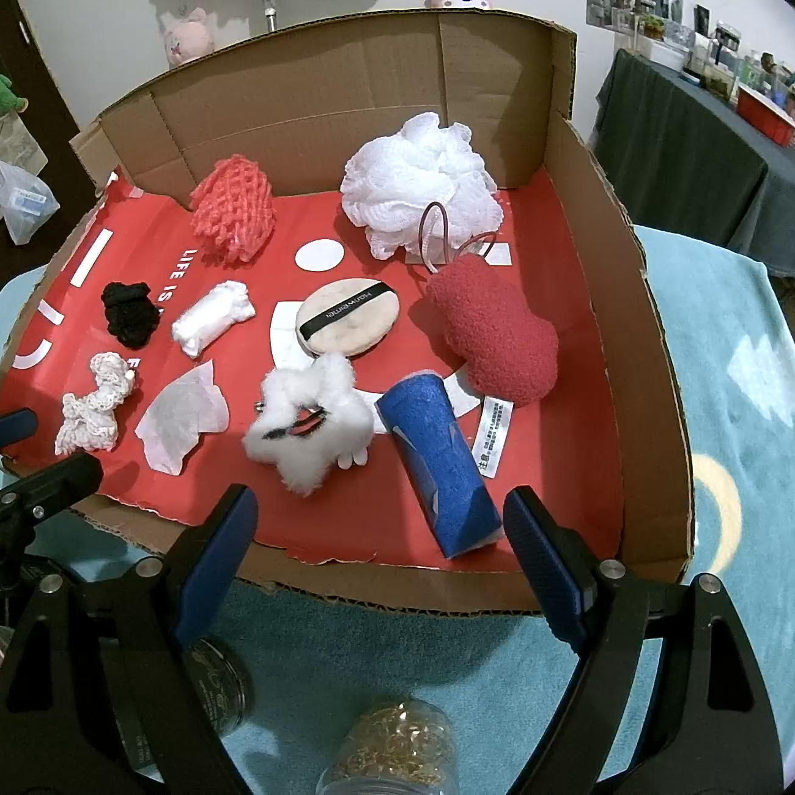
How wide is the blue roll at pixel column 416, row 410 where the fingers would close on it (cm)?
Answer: That'd be about 2.6 cm.
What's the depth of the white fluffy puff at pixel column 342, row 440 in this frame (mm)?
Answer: 150 mm.
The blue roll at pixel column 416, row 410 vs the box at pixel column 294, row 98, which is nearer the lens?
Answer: It looks like the blue roll is nearer.
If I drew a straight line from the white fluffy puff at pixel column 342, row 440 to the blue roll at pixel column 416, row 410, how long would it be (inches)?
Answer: Roughly 1.3 in.
